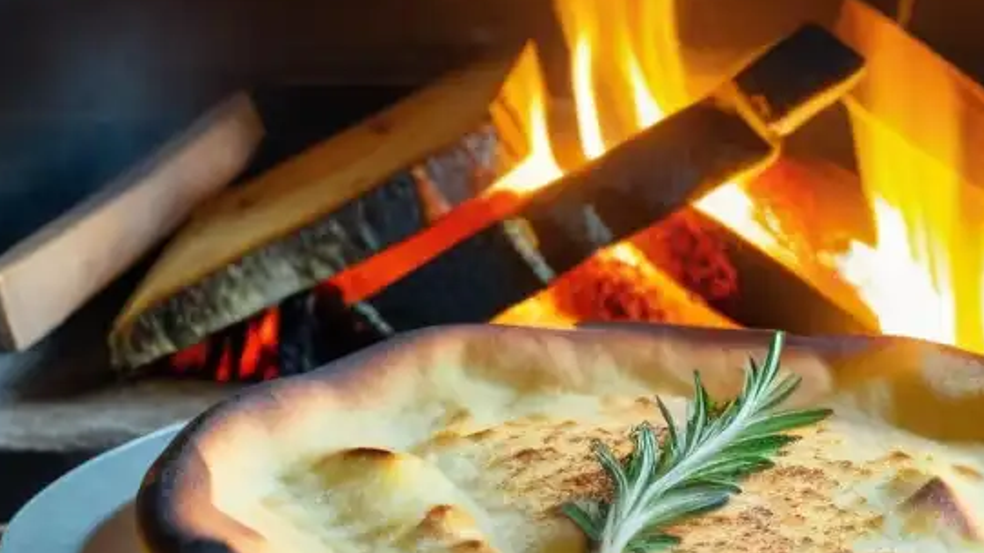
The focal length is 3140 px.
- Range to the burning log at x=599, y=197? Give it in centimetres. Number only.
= 107.3
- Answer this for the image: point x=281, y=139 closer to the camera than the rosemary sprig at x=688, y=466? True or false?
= False
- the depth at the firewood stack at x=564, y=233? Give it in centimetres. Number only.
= 107.2
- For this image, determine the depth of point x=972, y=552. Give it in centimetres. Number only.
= 78.6
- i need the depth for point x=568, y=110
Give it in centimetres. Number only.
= 120.8
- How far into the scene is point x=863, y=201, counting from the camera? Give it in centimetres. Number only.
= 116.1
